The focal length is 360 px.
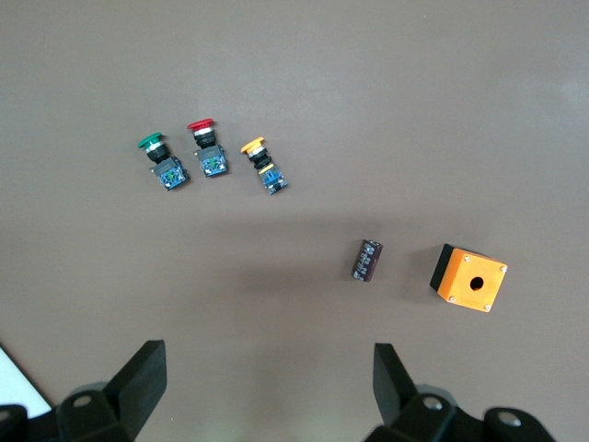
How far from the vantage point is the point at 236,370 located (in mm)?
602

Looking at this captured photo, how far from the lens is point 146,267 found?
0.560 meters

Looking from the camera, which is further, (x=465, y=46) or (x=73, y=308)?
(x=73, y=308)

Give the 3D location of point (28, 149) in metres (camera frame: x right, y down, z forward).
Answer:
(-0.393, -0.107, 0.517)

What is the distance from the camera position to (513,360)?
61.9cm

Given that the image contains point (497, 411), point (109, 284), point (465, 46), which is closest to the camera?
point (497, 411)

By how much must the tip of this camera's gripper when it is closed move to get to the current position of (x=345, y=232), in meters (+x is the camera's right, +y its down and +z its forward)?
(0.088, -0.044, 0.398)

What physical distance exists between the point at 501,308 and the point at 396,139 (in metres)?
0.339

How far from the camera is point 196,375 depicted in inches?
23.63

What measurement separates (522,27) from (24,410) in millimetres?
674

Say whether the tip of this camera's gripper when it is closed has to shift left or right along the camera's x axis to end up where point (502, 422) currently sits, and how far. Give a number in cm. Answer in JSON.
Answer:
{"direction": "right", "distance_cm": 6.6}

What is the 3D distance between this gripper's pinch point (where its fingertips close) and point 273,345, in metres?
0.457

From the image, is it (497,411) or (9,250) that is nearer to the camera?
(497,411)

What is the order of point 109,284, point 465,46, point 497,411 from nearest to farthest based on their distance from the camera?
point 497,411 < point 465,46 < point 109,284

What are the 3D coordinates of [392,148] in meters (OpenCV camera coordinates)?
(0.145, -0.112, 0.538)

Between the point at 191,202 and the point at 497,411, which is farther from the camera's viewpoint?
the point at 191,202

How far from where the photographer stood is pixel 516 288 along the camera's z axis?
1.944ft

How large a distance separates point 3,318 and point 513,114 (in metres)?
0.860

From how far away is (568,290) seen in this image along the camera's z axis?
0.597m

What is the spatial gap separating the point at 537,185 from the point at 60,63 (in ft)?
2.417

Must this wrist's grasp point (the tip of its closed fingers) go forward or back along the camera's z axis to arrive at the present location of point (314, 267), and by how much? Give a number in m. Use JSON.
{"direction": "forward", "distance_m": 0.407}

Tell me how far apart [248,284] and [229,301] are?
43 mm

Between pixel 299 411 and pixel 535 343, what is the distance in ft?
1.403

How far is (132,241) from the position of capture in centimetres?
55.1

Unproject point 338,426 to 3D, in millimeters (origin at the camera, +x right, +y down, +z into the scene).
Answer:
(74, 365, 632)

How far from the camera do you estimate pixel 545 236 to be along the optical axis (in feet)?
1.890

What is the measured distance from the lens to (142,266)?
0.559m
